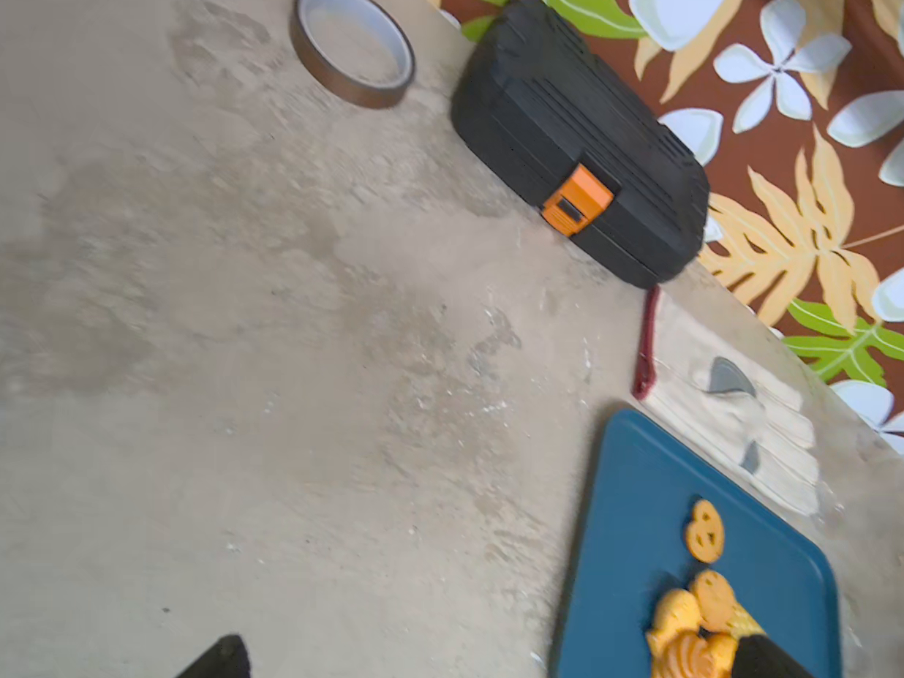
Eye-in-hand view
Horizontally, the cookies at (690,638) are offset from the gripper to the right.
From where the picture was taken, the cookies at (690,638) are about 13.2 inches away.
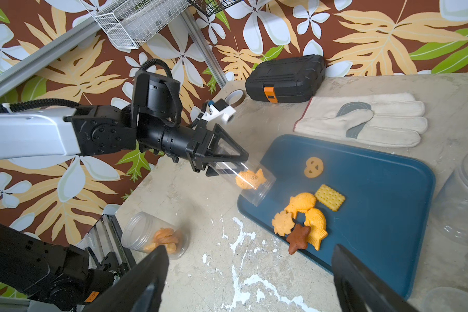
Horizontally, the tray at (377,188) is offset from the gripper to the right.
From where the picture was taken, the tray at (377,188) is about 12.0 inches away.
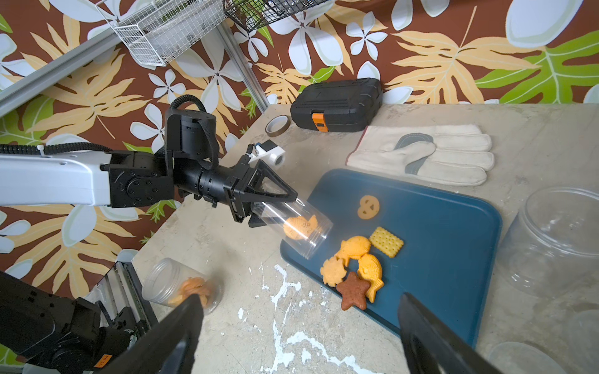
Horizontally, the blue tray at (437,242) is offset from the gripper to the right.
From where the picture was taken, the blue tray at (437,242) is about 12.4 inches away.
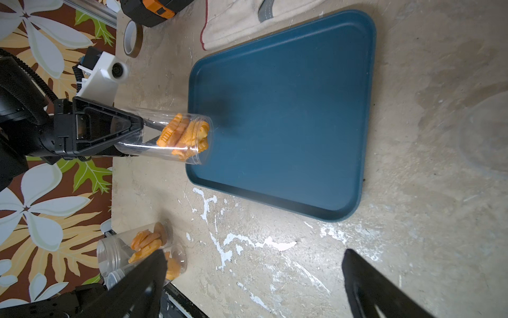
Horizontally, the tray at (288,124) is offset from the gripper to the right.
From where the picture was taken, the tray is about 9.6 inches away.
